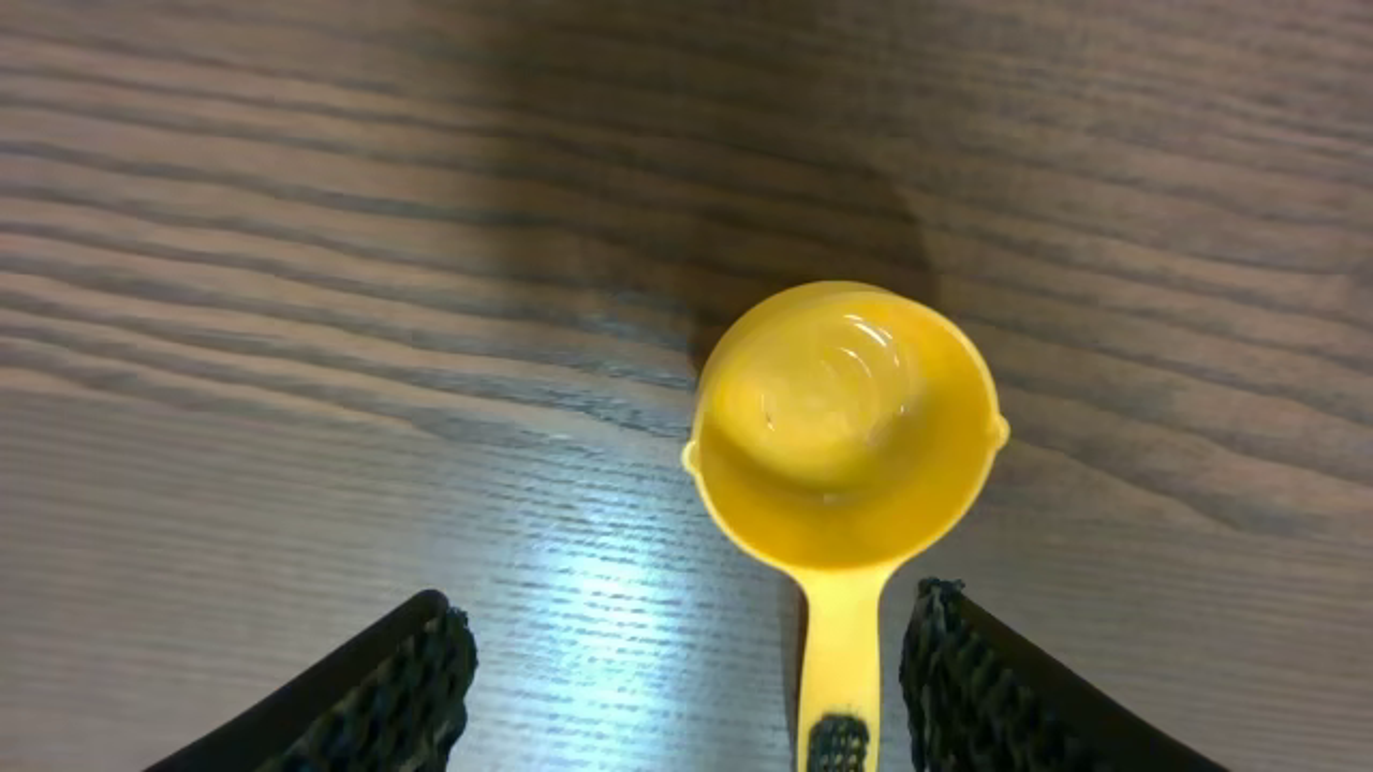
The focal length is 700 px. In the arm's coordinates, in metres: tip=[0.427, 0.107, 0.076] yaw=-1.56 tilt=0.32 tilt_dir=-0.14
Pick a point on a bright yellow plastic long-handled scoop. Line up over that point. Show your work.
Bright yellow plastic long-handled scoop: pixel (850, 429)
Where the gripper would land: (672, 474)
Gap right in the picture ≈ 0.044 m
Gap up in the picture ≈ 0.012 m
Picture right, in the arm's axes = (cos(yaw), sin(yaw)) = (cos(-1.56), sin(-1.56)) = (0.011, -1.000)
Picture up, in the arm's axes = (-sin(yaw), cos(yaw)) = (1.000, 0.011)
Move = gap right · picture right + gap up · picture up = 0.044 · (0.011, -1.000) + 0.012 · (1.000, 0.011) = (0.012, -0.044) m
New position = tip + move = (0.427, 0.107) + (0.012, -0.044) = (0.439, 0.063) m
Length of the move = √(0.012² + (-0.044)²) = 0.046 m
Lined up before moving (within 0.02 m)? 0.046 ≥ 0.02, so no
